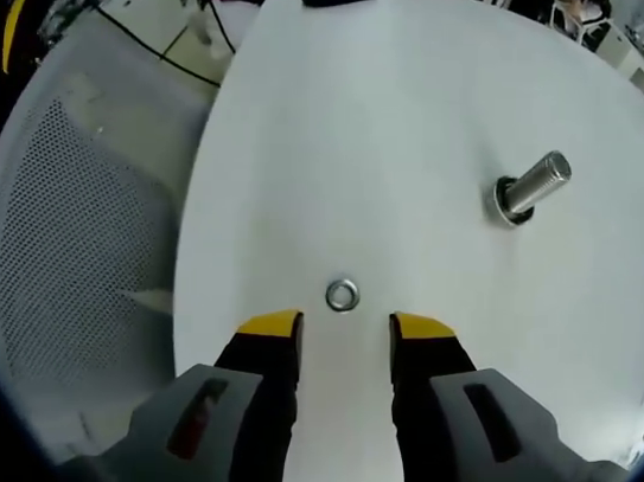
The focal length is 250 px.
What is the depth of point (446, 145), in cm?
16.6
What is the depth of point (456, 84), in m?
0.189
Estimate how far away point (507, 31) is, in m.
0.237
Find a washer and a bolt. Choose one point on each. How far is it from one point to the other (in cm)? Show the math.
Washer: pixel (340, 295), depth: about 13.4 cm
Bolt: pixel (528, 188), depth: about 10.9 cm
Offset in the image plane: about 11.9 cm
Depth offset = 13.4 - 10.9 = 2.5 cm
Total distance = sqrt(offset in the image plane^2 + depth offset^2) = sqrt(11.9^2 + 2.5^2) = 12.2 cm
